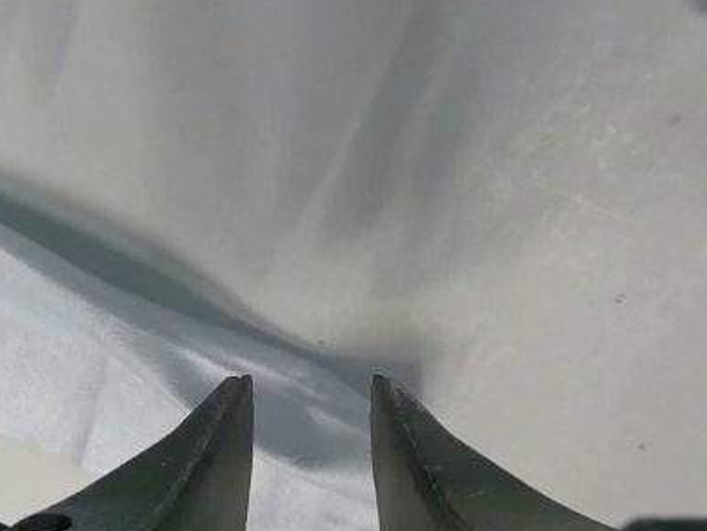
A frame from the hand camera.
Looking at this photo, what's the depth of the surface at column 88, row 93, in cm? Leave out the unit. 16
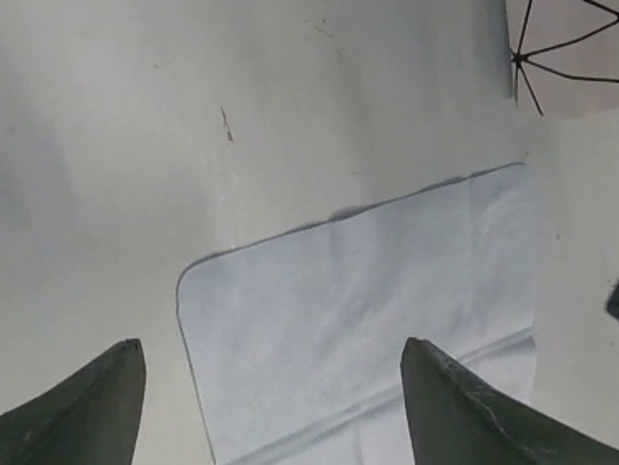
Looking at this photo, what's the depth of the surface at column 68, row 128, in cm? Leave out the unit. 16
